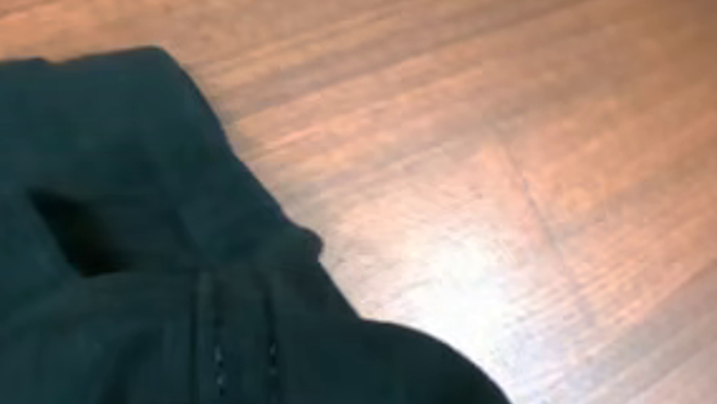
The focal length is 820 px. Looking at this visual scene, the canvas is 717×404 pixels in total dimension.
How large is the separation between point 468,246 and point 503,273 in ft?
0.062

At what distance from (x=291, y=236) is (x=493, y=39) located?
15.1cm

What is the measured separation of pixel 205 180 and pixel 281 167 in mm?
35

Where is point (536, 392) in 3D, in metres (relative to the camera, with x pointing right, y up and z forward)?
(0.071, -0.076, 0.327)

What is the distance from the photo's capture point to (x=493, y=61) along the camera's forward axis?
380 mm

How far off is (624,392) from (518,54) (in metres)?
0.159

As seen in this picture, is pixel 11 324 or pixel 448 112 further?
pixel 448 112

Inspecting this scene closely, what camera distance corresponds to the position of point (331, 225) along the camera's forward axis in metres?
0.316

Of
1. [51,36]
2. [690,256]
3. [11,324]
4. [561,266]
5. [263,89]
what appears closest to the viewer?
[11,324]

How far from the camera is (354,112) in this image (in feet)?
1.111

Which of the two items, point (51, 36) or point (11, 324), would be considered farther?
point (51, 36)

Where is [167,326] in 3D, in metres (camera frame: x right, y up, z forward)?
(-0.060, -0.039, 0.253)

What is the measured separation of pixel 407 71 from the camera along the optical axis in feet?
1.172

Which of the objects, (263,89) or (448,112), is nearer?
(263,89)

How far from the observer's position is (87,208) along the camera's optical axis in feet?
0.877

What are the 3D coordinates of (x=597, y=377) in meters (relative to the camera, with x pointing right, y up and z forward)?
(0.099, -0.073, 0.342)

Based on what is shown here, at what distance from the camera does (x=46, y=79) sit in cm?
28.1

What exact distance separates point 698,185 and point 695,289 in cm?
5.5

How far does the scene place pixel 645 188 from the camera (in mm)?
391

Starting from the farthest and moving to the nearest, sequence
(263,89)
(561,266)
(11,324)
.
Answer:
1. (561,266)
2. (263,89)
3. (11,324)

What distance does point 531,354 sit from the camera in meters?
0.333

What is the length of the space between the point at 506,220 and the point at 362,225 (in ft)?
0.223

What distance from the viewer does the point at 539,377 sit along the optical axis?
1.085 ft
